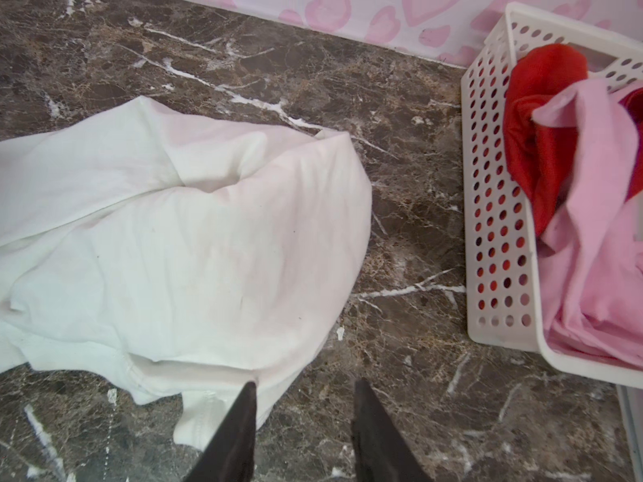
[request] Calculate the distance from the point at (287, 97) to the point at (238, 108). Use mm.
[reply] About 58 mm.
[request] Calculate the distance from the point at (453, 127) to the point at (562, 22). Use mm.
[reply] About 138 mm.
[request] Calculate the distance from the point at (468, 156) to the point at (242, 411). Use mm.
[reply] About 340 mm.
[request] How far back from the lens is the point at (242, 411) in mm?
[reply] About 76 mm.
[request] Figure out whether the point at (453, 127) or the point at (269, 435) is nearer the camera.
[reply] The point at (269, 435).
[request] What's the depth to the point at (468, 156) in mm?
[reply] About 324 mm.
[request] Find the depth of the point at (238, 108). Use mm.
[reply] About 295 mm.
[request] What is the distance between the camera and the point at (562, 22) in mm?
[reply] About 315 mm.
